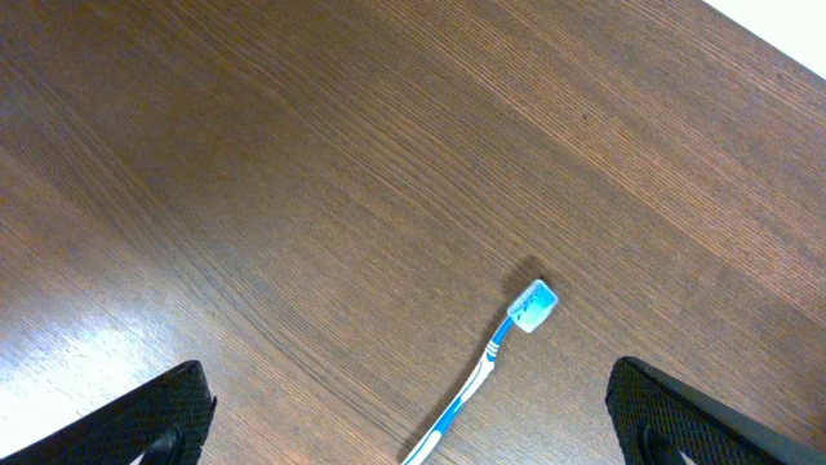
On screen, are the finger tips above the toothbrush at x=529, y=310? No.
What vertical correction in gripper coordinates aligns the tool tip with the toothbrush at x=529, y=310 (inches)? Move 4.7 inches down.
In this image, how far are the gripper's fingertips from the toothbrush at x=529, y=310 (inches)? 9.4 inches, roughly.
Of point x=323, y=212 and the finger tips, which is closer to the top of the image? Point x=323, y=212 is closer to the top edge than the finger tips.
